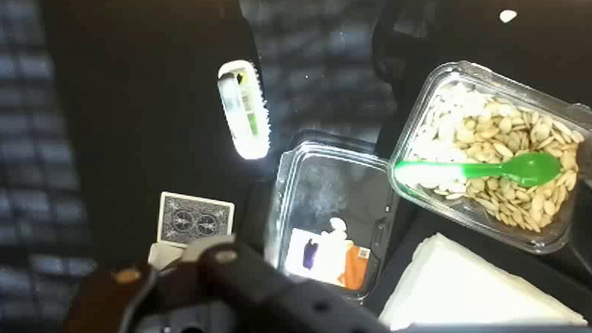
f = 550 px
The 3D distance between the brush near <244, 110> and the spot at pixel <142, 89> comes to 16.8cm.
Measured from the camera, the spot at pixel <142, 89> is 64.4cm away.
The camera sees the spot at pixel <486, 314> at a depth of 55.0cm.
Ranking the spot at pixel <205, 87> and the brush near <244, 110> by depth, the farther comes out as the spot at pixel <205, 87>.
The camera is separated from the spot at pixel <405, 262> by 59.3cm.
From the look of it, the spot at pixel <496, 178> is 53.4cm from the camera.
